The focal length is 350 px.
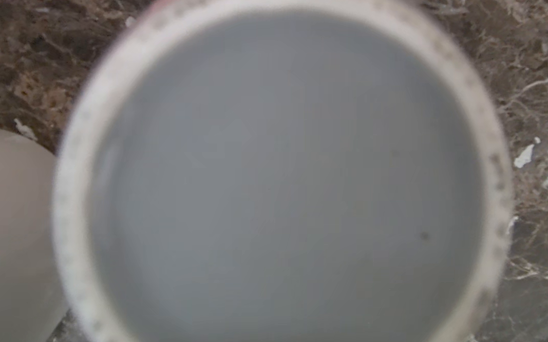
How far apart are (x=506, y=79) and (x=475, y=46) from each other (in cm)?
1.9

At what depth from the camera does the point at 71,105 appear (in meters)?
0.14

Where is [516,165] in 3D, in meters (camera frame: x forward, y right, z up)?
(0.141, 0.106, 0.002)

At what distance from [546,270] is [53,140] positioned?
0.709ft

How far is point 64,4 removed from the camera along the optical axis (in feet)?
0.43

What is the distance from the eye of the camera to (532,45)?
0.13 metres

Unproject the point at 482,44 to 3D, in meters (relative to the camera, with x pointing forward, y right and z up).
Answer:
(0.130, 0.086, 0.049)

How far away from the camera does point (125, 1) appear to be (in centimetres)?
13.1

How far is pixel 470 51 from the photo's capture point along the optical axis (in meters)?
0.13

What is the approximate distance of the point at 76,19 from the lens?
133 millimetres

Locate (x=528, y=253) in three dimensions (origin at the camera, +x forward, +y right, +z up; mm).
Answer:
(149, 114, -34)

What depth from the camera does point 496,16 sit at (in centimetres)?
12.8

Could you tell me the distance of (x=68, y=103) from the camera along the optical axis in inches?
5.49

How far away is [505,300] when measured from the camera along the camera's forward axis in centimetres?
15.4
